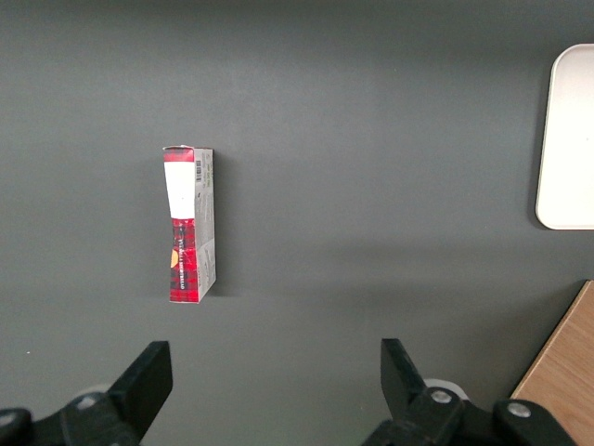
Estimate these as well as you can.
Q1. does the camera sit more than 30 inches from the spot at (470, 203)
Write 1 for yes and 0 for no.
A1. 0

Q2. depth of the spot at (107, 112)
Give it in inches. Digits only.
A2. 20.7

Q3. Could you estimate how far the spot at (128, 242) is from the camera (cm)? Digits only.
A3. 56.4

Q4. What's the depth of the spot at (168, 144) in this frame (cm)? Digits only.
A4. 53.4

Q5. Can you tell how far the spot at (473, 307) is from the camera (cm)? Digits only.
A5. 58.5

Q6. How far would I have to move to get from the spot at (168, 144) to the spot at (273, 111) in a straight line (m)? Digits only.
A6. 0.164

